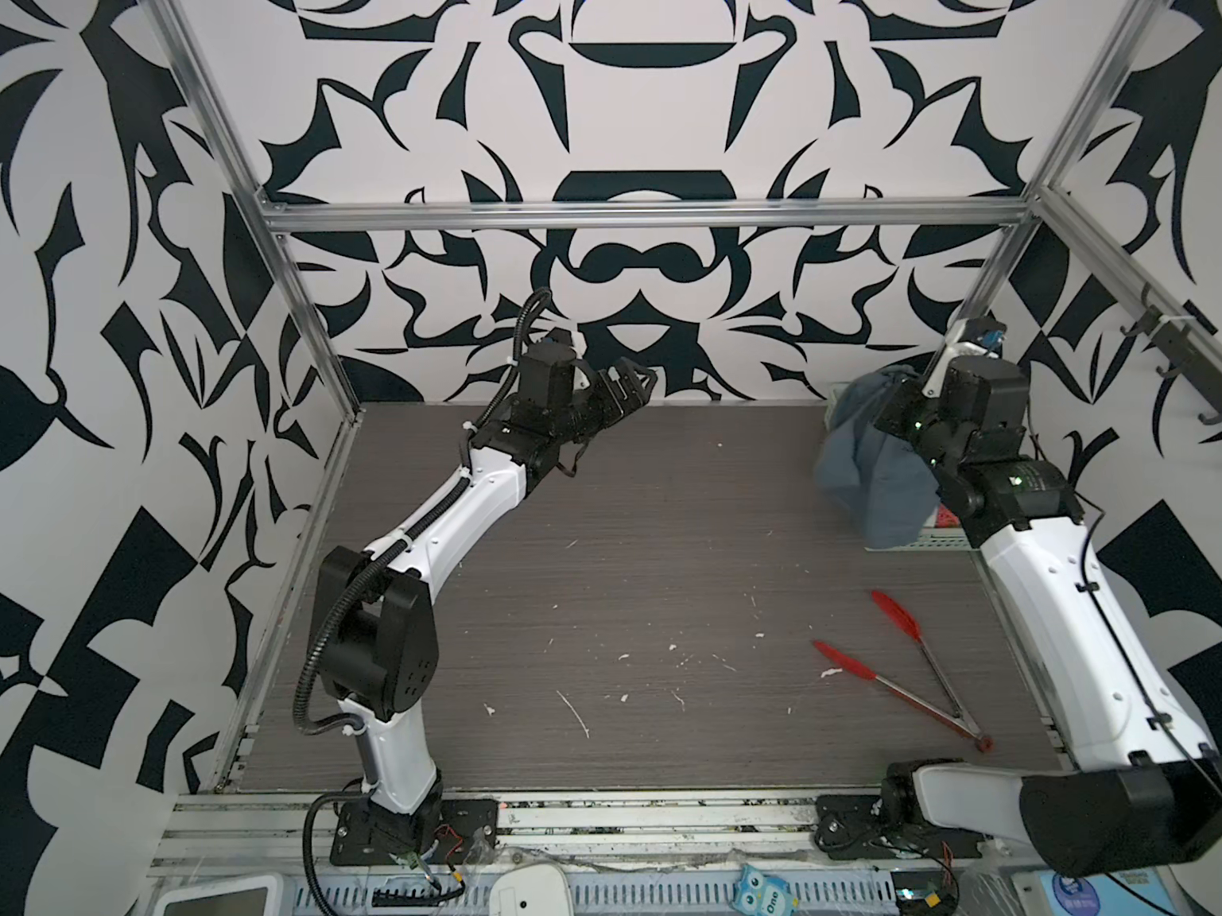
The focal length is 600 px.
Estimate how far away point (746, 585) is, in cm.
97.7
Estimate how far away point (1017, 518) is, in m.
0.480
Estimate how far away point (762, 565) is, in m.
1.002
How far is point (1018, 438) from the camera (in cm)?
53.4
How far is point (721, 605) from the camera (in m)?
0.955
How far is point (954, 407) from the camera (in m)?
0.548
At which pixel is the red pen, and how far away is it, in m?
(901, 617), 0.927 m
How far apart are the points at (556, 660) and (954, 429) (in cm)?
62.0
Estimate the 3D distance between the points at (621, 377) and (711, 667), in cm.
45.2
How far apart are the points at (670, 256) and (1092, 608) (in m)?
0.791
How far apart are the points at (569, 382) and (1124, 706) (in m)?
0.547
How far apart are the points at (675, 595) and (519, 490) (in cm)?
43.1
